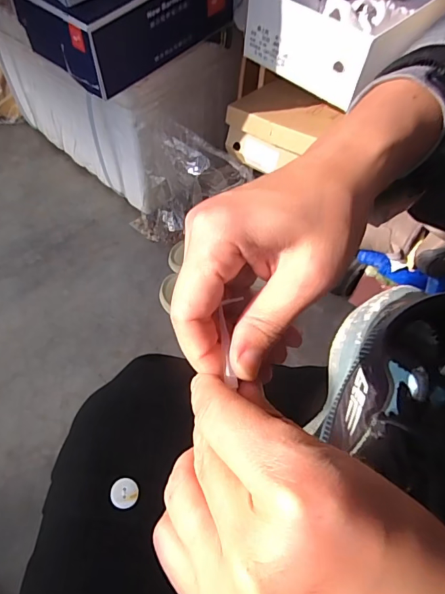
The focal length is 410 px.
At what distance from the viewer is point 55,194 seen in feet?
3.195

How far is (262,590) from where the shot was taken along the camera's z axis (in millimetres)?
112

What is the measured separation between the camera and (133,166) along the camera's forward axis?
2.770 ft

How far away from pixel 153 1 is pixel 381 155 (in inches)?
23.13

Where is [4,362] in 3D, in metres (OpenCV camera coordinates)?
(-0.435, 0.128, 0.752)

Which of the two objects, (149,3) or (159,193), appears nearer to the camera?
(149,3)

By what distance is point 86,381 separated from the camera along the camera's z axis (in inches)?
29.40

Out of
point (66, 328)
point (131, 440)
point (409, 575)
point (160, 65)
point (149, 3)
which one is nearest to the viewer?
point (409, 575)

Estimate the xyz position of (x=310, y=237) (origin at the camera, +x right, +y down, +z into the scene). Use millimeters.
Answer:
(34, -26, 176)

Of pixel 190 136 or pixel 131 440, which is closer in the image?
pixel 131 440

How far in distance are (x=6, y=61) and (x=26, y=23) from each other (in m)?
0.365

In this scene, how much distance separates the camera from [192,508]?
0.143 metres

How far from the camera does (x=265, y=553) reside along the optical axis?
114mm

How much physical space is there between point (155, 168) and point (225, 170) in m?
0.146

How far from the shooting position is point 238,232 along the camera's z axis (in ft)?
0.565

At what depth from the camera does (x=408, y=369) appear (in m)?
0.271

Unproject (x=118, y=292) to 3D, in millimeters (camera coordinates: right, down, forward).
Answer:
(-233, -12, 859)

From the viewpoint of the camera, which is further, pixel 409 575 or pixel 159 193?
pixel 159 193

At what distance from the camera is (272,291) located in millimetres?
187

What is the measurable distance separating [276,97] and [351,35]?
0.191m

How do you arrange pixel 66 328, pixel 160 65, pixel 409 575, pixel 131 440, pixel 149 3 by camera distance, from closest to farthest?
1. pixel 409 575
2. pixel 131 440
3. pixel 149 3
4. pixel 160 65
5. pixel 66 328

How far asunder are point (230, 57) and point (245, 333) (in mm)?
789

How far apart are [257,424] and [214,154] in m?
0.676
